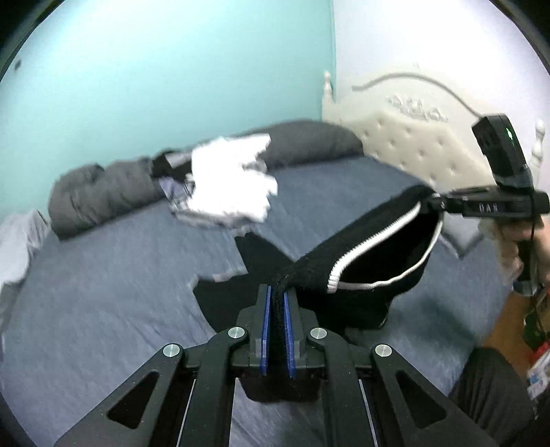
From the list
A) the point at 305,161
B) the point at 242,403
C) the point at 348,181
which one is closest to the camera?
the point at 242,403

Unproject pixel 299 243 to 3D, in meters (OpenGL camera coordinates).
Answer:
(0.068, -0.026, -0.610)

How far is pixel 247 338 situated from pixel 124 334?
0.46 metres

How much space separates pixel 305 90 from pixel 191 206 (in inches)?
45.79

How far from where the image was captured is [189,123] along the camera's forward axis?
3.398 feet

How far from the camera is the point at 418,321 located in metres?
0.37

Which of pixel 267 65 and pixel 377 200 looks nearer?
pixel 377 200

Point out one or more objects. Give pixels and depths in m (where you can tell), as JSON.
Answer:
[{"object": "black garment", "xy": [374, 248]}, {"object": "bed", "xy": [103, 281], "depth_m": 0.463}]

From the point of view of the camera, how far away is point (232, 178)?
79.4 centimetres

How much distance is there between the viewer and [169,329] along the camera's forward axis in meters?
0.38

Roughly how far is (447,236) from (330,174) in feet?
2.14

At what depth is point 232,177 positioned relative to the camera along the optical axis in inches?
31.64

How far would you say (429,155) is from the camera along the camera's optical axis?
2.657ft

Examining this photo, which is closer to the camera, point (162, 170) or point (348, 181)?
point (162, 170)

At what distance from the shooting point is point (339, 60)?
3.668 feet

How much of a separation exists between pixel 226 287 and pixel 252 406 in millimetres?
271

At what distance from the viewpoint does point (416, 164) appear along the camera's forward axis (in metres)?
0.90

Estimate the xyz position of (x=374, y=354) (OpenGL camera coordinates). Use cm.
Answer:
(3.5, -4.3, -6.1)
